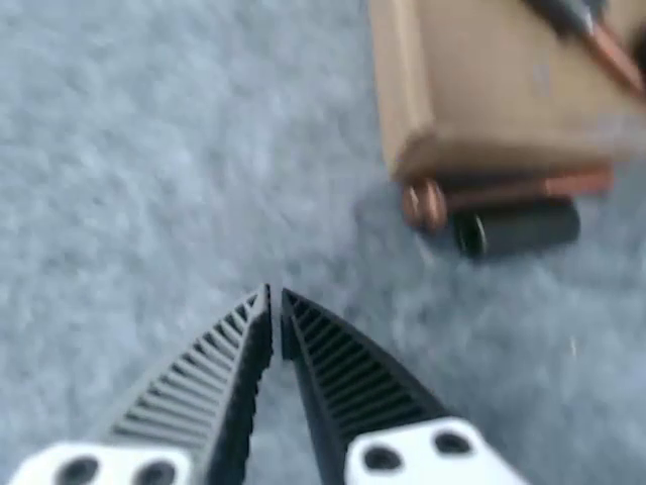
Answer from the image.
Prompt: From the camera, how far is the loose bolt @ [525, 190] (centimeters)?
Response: 14.0cm

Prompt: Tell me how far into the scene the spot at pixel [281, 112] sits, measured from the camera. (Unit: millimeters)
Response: 152mm

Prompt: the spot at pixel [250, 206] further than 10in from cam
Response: no

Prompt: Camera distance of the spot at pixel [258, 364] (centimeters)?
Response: 10.7cm

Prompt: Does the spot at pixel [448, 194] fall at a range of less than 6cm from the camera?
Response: no

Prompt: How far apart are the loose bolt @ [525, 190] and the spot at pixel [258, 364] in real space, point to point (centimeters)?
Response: 9.5cm

